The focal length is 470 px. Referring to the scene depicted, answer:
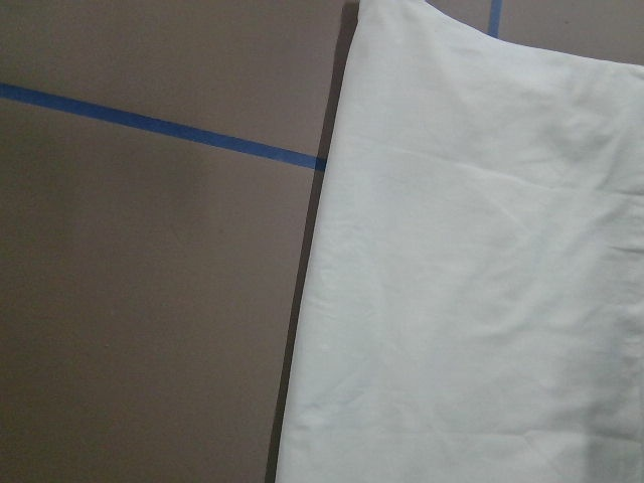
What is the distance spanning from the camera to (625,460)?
398 mm

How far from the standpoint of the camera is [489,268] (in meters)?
0.385

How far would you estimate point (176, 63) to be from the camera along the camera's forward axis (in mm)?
343

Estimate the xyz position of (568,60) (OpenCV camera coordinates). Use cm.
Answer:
(22.2, -16.6, 42.3)

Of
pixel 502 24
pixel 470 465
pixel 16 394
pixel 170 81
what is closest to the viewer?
pixel 16 394

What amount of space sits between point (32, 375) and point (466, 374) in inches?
12.28

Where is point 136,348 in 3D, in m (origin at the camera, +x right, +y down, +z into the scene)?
(-0.128, 0.072, 0.321)

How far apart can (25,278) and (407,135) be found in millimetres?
294

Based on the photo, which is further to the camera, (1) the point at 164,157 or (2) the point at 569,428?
(2) the point at 569,428

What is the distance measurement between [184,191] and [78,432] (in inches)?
6.94

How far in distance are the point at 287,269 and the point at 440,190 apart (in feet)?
0.458

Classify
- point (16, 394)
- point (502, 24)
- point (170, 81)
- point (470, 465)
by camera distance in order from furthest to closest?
point (502, 24)
point (470, 465)
point (170, 81)
point (16, 394)

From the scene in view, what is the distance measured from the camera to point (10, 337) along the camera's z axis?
305mm

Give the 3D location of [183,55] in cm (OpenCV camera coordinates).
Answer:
(-10.2, -13.9, 34.5)

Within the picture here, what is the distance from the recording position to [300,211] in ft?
1.167

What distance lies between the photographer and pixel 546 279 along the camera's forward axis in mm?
396

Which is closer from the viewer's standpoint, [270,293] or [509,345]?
[270,293]

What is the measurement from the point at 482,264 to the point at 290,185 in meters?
0.169

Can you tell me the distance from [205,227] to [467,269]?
0.685 ft

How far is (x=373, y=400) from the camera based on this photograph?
352 mm

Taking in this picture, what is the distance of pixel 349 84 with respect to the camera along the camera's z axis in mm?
369

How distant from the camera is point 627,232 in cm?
41.7

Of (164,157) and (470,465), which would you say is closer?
(164,157)
